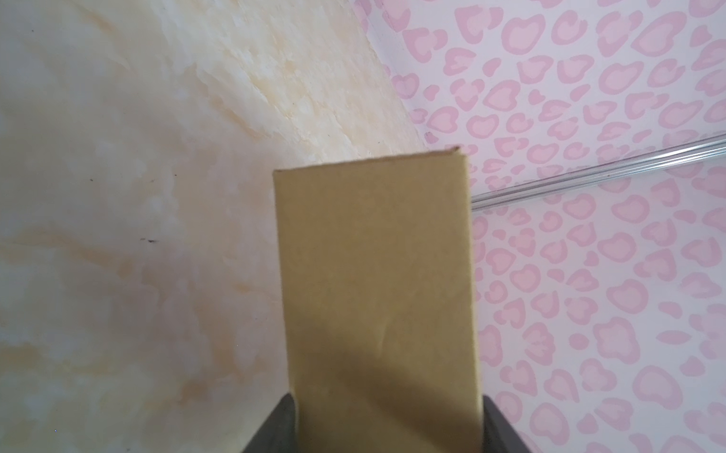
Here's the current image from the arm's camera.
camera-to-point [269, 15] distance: 13.7 inches
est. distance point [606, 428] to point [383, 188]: 30.8 inches
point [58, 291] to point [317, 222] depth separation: 3.5 inches
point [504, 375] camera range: 27.9 inches
